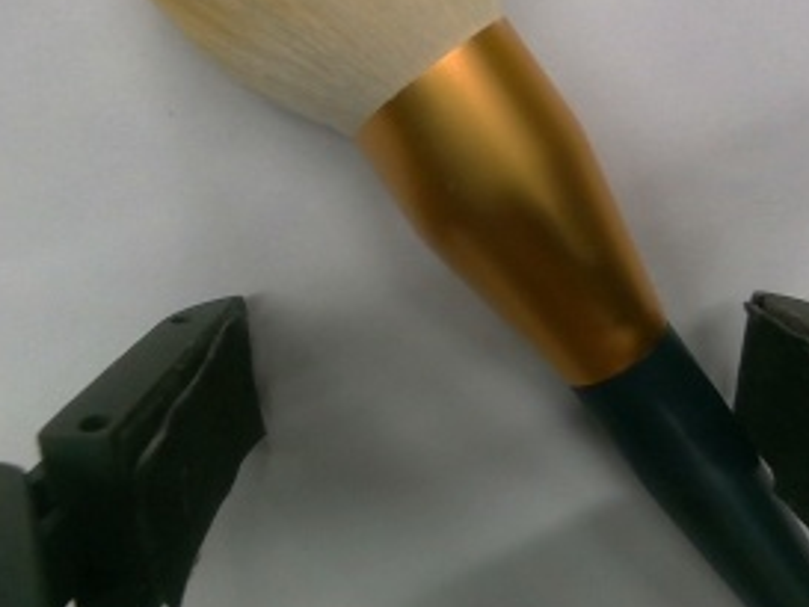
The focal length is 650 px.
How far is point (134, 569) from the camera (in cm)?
5.9
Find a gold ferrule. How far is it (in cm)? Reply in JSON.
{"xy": [472, 143], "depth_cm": 7.3}
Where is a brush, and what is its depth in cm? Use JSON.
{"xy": [351, 22], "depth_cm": 6.8}
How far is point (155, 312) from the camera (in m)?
0.10
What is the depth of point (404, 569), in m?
0.10
